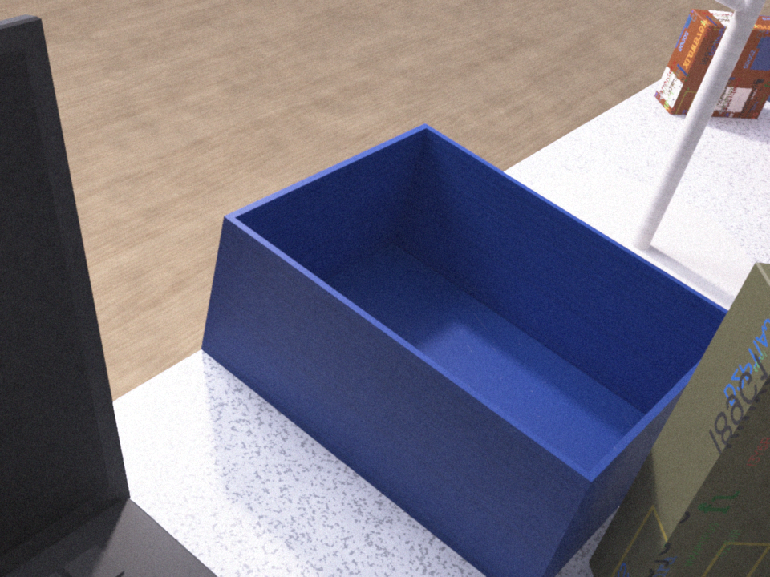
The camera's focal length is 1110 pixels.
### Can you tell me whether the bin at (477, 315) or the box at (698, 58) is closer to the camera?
The bin

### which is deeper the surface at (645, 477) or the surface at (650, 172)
The surface at (650, 172)

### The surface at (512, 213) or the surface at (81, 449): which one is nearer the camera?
The surface at (81, 449)

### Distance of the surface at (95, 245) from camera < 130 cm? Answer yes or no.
No

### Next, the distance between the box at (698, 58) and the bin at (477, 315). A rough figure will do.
34 cm

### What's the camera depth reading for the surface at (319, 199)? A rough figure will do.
54 cm

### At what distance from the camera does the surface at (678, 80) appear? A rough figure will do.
85 cm

